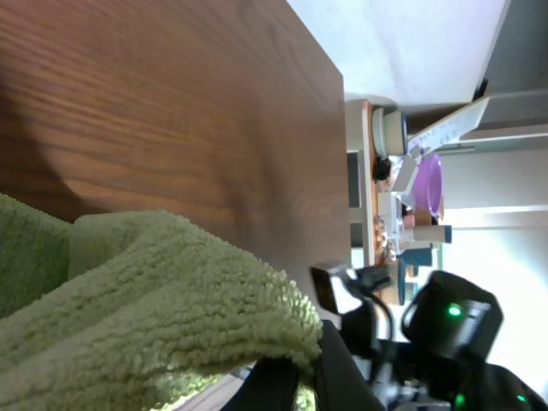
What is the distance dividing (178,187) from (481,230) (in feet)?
10.933

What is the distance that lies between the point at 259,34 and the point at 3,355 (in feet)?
1.623

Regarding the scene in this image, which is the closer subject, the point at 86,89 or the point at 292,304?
the point at 292,304

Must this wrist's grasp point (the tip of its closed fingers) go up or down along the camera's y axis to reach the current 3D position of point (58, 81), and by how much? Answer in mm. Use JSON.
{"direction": "up", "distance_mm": 109}

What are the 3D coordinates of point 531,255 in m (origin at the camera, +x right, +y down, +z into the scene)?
(2.166, 0.419, 2.935)

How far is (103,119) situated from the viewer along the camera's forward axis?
262 millimetres

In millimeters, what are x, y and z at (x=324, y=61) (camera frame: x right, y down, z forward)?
(111, -312, 794)

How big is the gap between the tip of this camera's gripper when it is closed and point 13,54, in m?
0.219

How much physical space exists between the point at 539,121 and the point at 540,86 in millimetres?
627

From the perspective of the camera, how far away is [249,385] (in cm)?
6.2

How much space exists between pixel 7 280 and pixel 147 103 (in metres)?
0.173

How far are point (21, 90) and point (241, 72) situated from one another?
27.2 centimetres

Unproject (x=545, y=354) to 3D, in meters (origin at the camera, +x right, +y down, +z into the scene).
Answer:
(2.320, 1.278, 2.965)

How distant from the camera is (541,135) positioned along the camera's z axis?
194.5cm

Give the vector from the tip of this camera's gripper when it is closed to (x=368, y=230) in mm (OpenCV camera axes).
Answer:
(307, 48, 1119)

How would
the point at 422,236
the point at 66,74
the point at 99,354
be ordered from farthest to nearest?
the point at 422,236 > the point at 66,74 > the point at 99,354

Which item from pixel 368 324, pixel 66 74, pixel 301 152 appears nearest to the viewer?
pixel 66 74

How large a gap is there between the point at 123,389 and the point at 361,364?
0.244m

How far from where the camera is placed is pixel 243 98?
450mm

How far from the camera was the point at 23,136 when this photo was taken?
0.213 meters

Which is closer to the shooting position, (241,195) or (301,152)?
(241,195)

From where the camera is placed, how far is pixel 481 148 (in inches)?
112.46

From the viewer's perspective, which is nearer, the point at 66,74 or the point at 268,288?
the point at 268,288

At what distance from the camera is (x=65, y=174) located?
23.5 cm

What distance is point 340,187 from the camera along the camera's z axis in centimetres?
88.7

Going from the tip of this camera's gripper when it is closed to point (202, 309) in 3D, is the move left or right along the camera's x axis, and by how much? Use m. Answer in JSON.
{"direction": "left", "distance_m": 0.021}

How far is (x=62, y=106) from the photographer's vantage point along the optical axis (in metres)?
0.235
